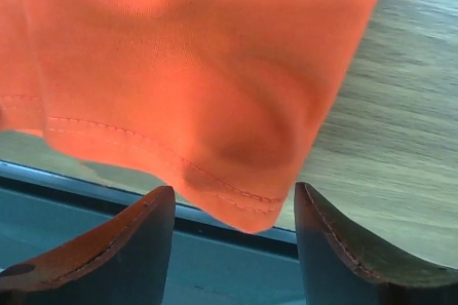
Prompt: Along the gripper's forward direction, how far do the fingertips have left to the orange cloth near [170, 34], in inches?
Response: Approx. 1.0 inches.

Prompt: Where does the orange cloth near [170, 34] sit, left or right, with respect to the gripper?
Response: Left.

